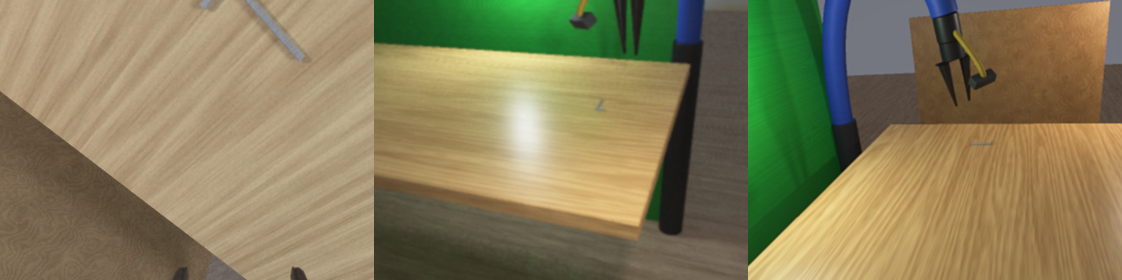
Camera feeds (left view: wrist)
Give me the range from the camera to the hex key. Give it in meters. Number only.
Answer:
0.150
